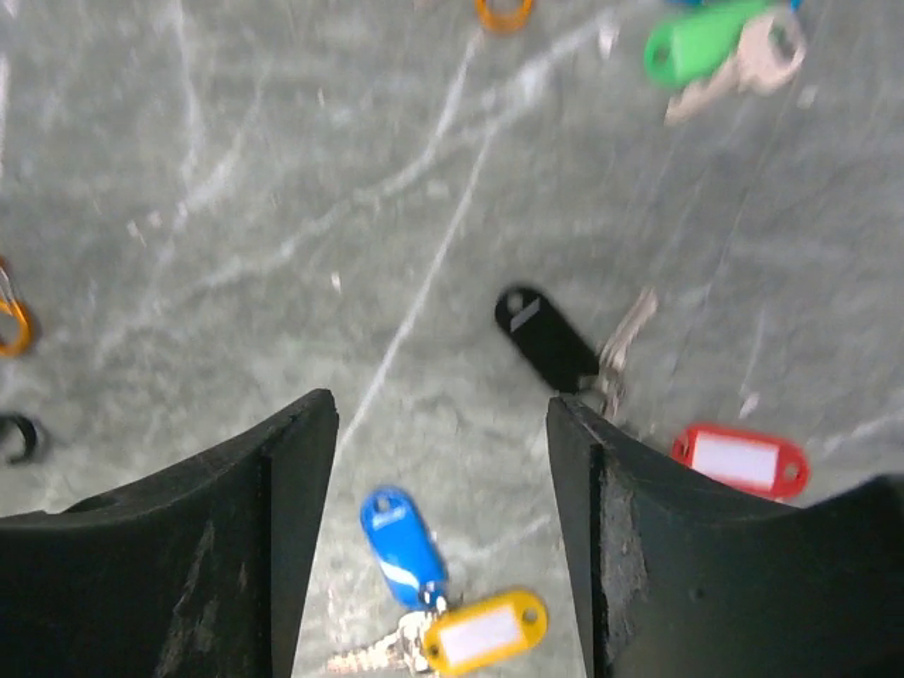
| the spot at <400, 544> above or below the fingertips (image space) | Below |
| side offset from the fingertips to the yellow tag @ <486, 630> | Right 1.2 cm |
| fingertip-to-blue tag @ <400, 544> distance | 9.3 cm |
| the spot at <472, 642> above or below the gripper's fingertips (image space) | Below |
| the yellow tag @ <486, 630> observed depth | 21.0 cm |
